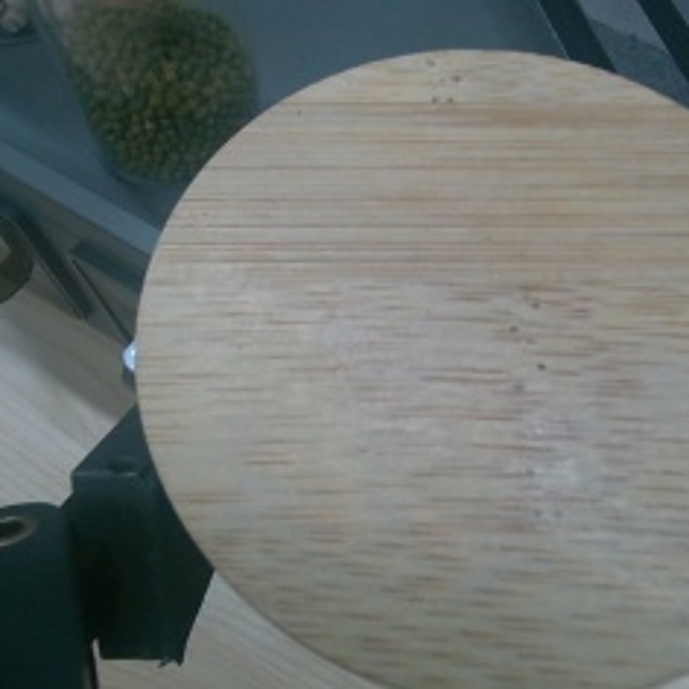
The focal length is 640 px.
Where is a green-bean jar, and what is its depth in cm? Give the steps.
Position in the image: (156, 56)
Edge pixels: (82, 103), (234, 34)
Size in the image = sqrt((234 - 82)**2 + (103 - 34)**2) = 167 px
Actual size ~ 5.1 cm
Distance = focal length * actual size / size in the image = 640 * 5.1 / 167 = 19.5 cm
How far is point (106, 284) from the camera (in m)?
0.225
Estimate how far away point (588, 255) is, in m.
0.057
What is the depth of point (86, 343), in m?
0.316
